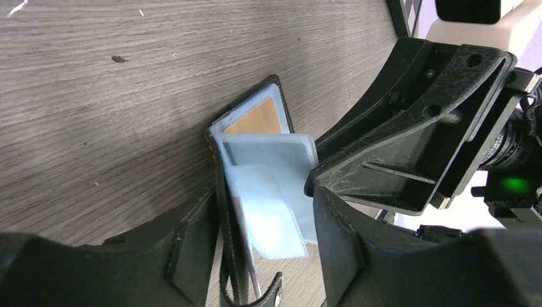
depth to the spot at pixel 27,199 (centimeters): 11.0
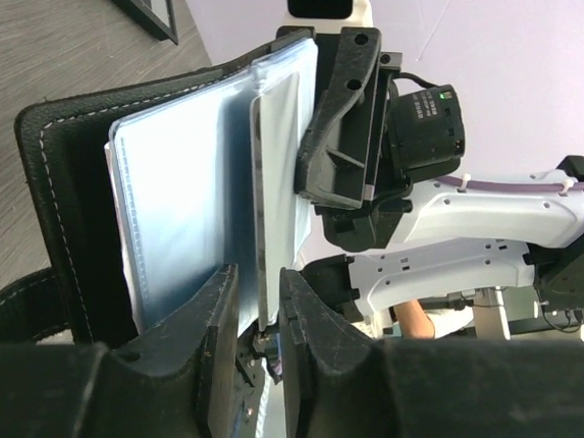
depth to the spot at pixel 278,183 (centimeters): 16.3
